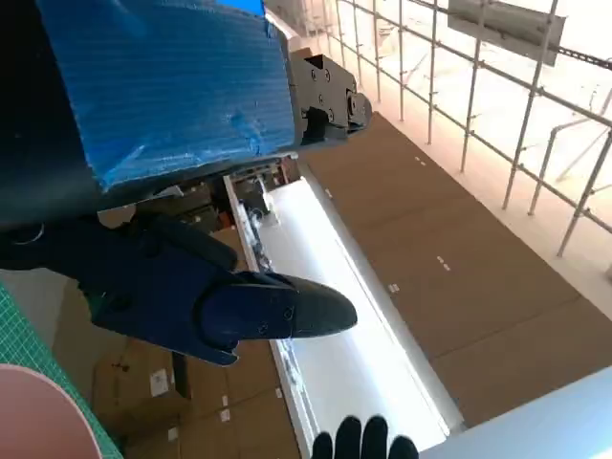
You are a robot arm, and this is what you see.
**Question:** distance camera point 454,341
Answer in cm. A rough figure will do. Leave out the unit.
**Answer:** 187

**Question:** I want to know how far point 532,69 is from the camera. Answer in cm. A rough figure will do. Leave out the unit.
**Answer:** 296

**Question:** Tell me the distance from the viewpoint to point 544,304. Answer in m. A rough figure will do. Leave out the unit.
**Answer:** 1.91

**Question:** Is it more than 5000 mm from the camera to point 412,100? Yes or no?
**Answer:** no

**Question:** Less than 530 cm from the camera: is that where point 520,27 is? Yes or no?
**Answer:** yes

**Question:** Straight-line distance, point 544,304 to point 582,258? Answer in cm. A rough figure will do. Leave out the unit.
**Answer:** 90

